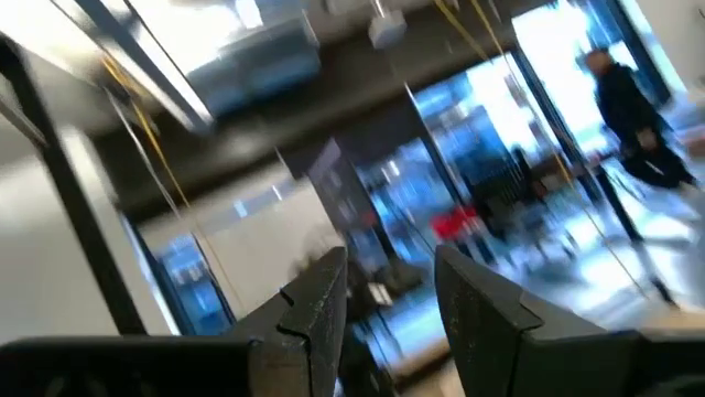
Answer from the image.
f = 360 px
Relative to point (344, 208), point (600, 323) is further back by 0.80 metres.
In terms of distance to the camera, between point (354, 136) and point (90, 210) the larger belongs to point (354, 136).
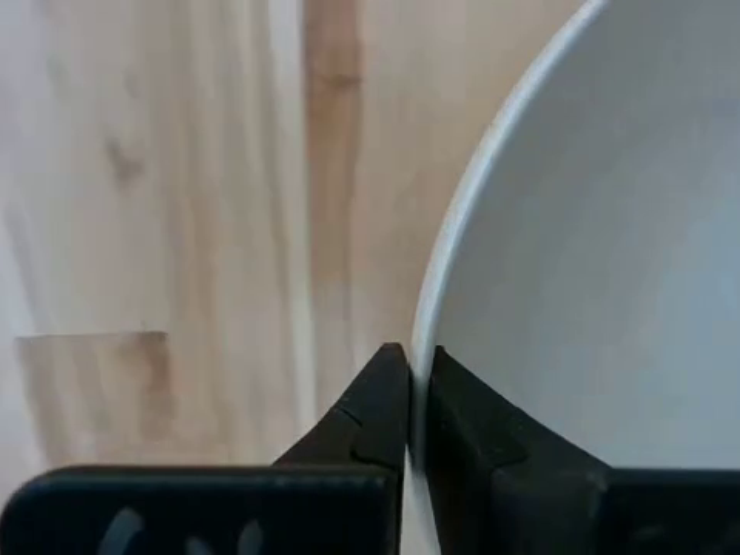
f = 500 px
Relative to point (558, 191), point (0, 481) is further back by 0.04 metres.
In terms of distance to the camera, between point (114, 372) and point (427, 467) the larger belongs to point (114, 372).
